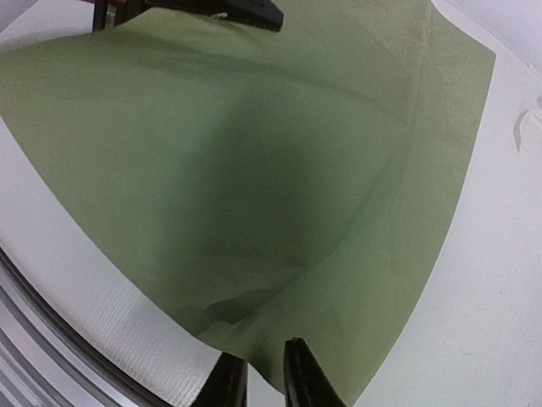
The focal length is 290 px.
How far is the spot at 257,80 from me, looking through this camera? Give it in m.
About 0.241 meters.
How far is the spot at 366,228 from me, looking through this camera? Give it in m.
About 0.226 meters.
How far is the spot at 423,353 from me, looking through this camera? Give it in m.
About 0.197 meters.
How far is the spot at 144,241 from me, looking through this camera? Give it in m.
About 0.202 meters.
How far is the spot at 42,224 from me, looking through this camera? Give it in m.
About 0.201 meters.
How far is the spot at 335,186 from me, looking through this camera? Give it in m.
About 0.231 meters.
